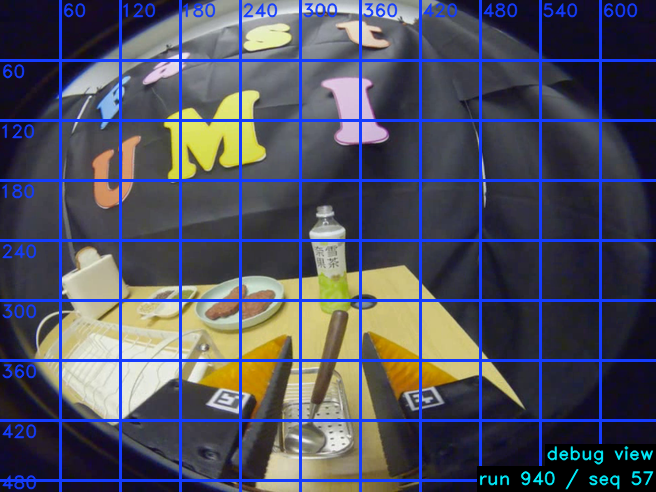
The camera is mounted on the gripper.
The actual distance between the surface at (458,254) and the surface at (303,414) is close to 74.0 centimeters.
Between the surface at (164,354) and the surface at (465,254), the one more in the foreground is the surface at (164,354).
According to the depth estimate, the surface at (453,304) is 74.7 centimeters from the camera.
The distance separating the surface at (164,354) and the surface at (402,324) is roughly 42.4 centimeters.
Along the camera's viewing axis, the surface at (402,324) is 34.0 centimeters out.
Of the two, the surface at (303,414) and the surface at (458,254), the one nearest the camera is the surface at (303,414).
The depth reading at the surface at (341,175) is 60.2 centimeters.
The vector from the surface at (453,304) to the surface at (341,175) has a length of 69.2 centimeters.
